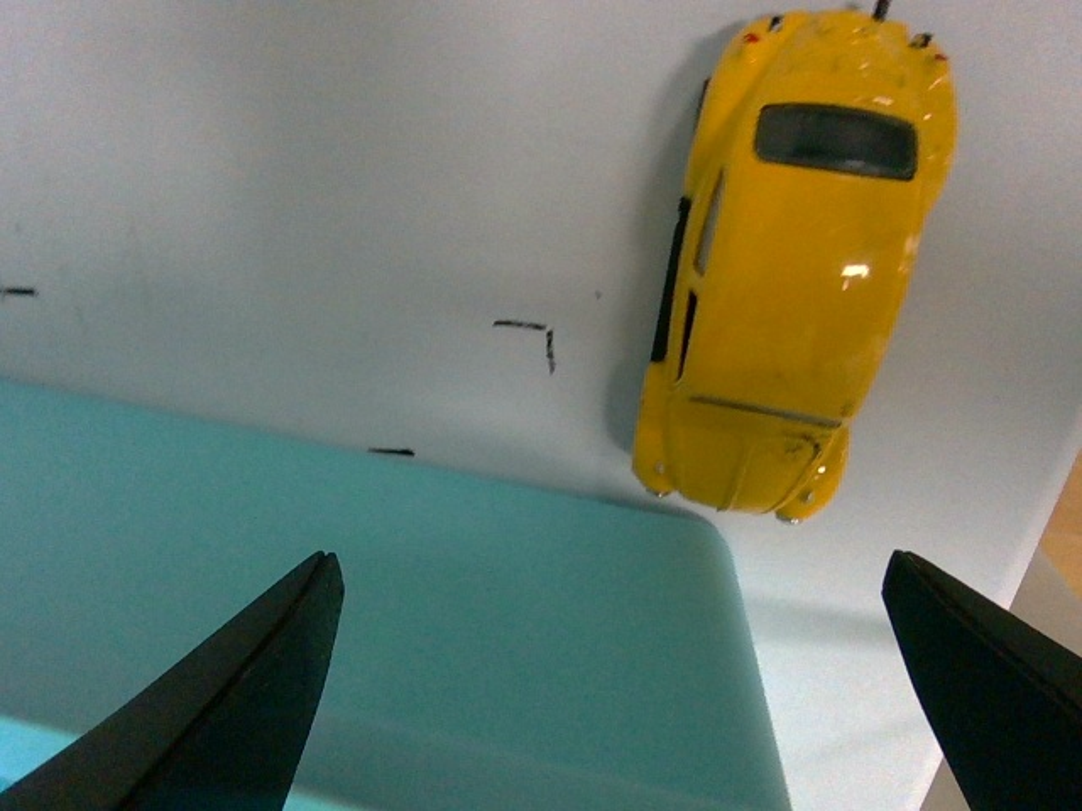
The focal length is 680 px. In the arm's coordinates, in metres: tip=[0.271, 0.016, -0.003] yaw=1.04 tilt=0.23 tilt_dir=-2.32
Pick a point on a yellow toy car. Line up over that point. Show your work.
Yellow toy car: pixel (824, 134)
Where the gripper would land: (635, 403)
Offset right in the picture: about 0.025 m
Offset up in the picture: about 0.058 m
Picture right, in the arm's axes = (cos(yaw), sin(yaw)) = (cos(1.04), sin(1.04)) = (0.506, 0.862)
Picture up, in the arm's axes = (-sin(yaw), cos(yaw)) = (-0.862, 0.506)
Move = offset right * picture right + offset up * picture up = 0.025 * (0.506, 0.862) + 0.058 * (-0.862, 0.506) = (-0.037, 0.051) m
Goal = tip + move = (0.271, 0.016) + (-0.037, 0.051) = (0.234, 0.067) m
Length of the move = sqrt((-0.037)^2 + 0.051^2) = 0.063 m
Lined up before the move (within 0.02 m)? 0.063 >= 0.02, so no
